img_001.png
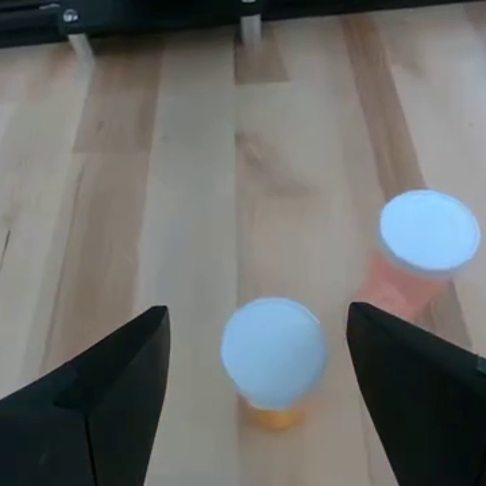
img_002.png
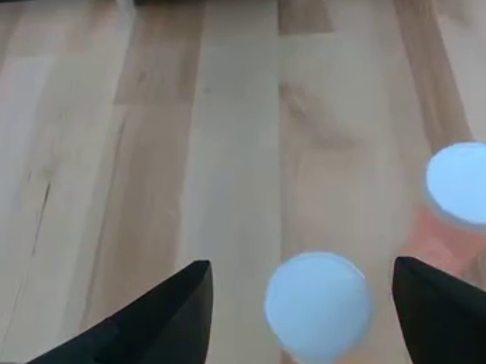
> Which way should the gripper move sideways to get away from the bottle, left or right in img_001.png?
left
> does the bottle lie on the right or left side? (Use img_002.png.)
right
